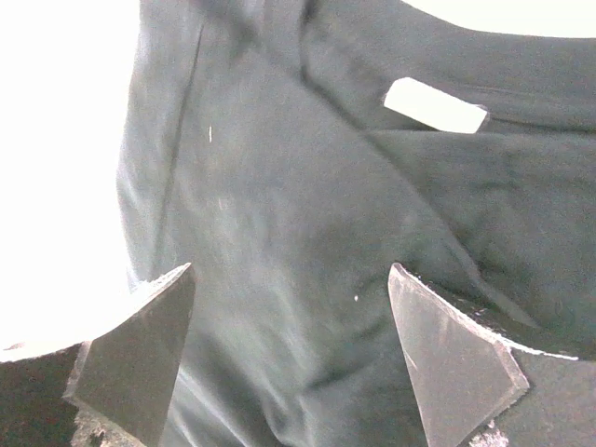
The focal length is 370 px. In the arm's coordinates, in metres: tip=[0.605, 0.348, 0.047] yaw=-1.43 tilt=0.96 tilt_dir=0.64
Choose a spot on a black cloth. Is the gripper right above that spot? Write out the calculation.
Black cloth: at (270, 172)
Going straight down, the gripper lands at: (314, 268)
Gap right in the image ~ -0.025 m
Gap up in the image ~ 0.044 m
Image right, in the arm's axes = (cos(yaw), sin(yaw)) = (cos(-1.43), sin(-1.43)) = (0.140, -0.990)
Image up, in the arm's axes = (-sin(yaw), cos(yaw)) = (0.990, 0.140)
Move = gap right * image right + gap up * image up = -0.025 * (0.140, -0.990) + 0.044 * (0.990, 0.140) = (0.040, 0.031) m
Target = tip + move = (0.605, 0.348) + (0.040, 0.031) = (0.645, 0.379) m
Length of the move = sqrt(0.040**2 + 0.031**2) = 0.051 m
Lined up (within 0.02 m)? 0.051 >= 0.02, so no
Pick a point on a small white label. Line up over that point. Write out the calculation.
Small white label: at (413, 98)
Going straight down, the gripper lands at: (314, 268)
Gap right in the image ~ 0.042 m
Gap up in the image ~ 0.070 m
Image right, in the arm's axes = (cos(yaw), sin(yaw)) = (cos(-1.43), sin(-1.43)) = (0.140, -0.990)
Image up, in the arm's axes = (-sin(yaw), cos(yaw)) = (0.990, 0.140)
Move = gap right * image right + gap up * image up = 0.042 * (0.140, -0.990) + 0.070 * (0.990, 0.140) = (0.075, -0.032) m
Target = tip + move = (0.605, 0.348) + (0.075, -0.032) = (0.680, 0.316) m
Length of the move = sqrt(0.075**2 + (-0.032)**2) = 0.082 m
Lined up before moving (within 0.02 m)? 0.082 >= 0.02, so no
